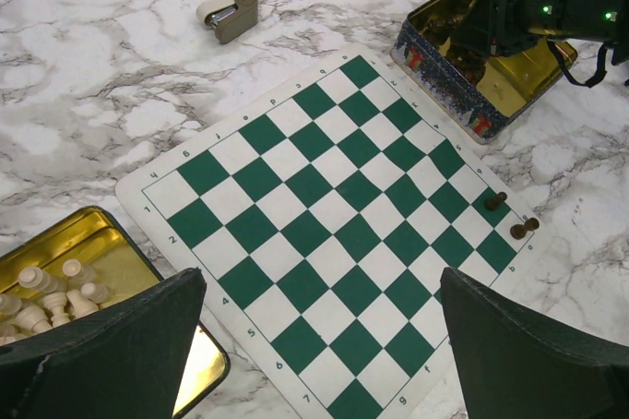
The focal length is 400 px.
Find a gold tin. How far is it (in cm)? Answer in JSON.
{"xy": [88, 237], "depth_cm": 33.7}
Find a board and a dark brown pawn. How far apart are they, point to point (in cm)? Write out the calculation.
Board: pixel (315, 200), depth ~ 40.5 cm
Dark brown pawn: pixel (519, 230), depth ~ 43.7 cm
Difference in the image plane ~ 22.4 cm
Depth difference = 43.7 - 40.5 = 3.2 cm
Distance = sqrt(difference in the image plane**2 + depth difference**2) = sqrt(22.4**2 + 3.2**2) = 22.6 cm
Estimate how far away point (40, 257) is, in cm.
30.9
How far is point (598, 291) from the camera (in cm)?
44.7
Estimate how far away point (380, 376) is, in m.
0.360
